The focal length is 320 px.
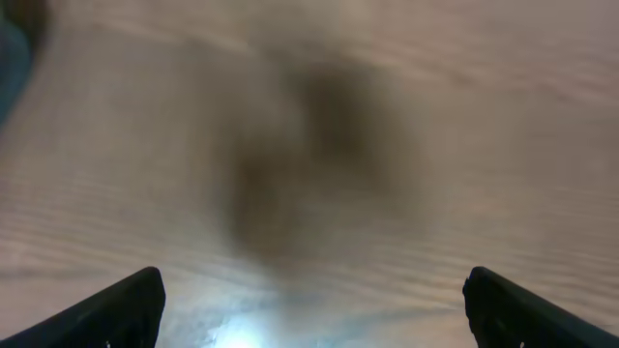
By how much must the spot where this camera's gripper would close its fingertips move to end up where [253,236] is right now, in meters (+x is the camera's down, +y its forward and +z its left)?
(0.011, 0.133, 0.041)

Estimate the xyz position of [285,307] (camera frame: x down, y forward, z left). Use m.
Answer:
(0.093, 0.220, 0.018)

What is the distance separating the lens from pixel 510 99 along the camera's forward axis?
10.88 inches

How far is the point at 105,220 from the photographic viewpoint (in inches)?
8.67

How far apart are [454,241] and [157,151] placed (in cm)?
23.7

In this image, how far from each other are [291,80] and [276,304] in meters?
0.173

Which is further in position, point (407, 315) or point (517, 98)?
point (517, 98)

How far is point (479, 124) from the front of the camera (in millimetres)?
268

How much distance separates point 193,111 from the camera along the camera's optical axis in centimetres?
24.4

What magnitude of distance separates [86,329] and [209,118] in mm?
195

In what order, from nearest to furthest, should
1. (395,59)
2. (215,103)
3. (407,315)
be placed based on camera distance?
(407,315), (215,103), (395,59)

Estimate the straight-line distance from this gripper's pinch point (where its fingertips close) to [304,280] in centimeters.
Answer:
13.7

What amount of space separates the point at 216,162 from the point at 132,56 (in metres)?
0.112

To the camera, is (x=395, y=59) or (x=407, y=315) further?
(x=395, y=59)

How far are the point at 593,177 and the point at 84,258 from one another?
406 millimetres

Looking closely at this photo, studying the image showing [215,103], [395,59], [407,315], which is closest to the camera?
[407,315]

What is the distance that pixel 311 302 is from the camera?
22.3 centimetres

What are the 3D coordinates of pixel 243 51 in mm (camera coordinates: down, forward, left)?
(-102, 260, 57)

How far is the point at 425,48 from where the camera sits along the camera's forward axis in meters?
0.279

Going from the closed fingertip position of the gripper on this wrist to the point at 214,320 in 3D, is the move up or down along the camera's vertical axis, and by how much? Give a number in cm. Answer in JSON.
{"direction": "down", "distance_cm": 6.6}

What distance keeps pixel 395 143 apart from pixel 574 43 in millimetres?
214

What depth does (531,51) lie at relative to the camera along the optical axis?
11.41 inches

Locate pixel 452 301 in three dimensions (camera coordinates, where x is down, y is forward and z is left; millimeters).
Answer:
(94, 233, -105)

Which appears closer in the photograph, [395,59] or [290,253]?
[290,253]

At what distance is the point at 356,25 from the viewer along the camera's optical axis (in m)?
0.277

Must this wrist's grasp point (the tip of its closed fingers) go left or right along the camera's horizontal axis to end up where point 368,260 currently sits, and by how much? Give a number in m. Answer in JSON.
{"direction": "right", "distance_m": 0.043}

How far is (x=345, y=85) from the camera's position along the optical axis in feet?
0.862
